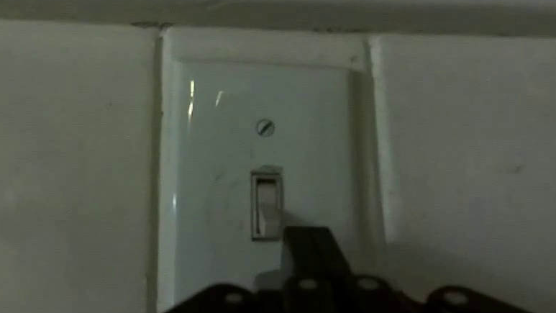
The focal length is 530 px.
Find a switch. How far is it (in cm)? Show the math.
Pixel: (269, 213)
Opposite edges: (266, 166), (268, 241)
Size in the image = sqrt((268 - 266)**2 + (241 - 166)**2) = 75 px
Real size ~ 2.7 cm
Depth = focal length * real size / size in the image = 530 * 2.7 / 75 = 19.1 cm
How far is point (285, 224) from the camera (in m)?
0.189
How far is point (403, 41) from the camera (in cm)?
21.1
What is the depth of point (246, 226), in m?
0.188
